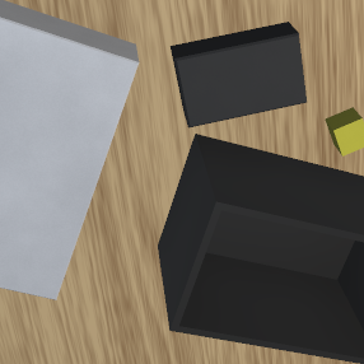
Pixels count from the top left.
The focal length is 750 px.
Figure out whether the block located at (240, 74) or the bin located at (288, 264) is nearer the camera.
The block

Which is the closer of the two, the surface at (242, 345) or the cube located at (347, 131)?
The cube located at (347, 131)

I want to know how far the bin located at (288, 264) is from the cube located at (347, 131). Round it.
Roughly 4in

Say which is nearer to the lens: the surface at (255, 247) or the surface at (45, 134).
The surface at (45, 134)

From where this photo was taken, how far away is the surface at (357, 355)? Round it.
Roughly 16in

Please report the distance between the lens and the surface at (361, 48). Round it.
Roughly 16in

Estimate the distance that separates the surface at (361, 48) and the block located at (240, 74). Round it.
Roughly 3in

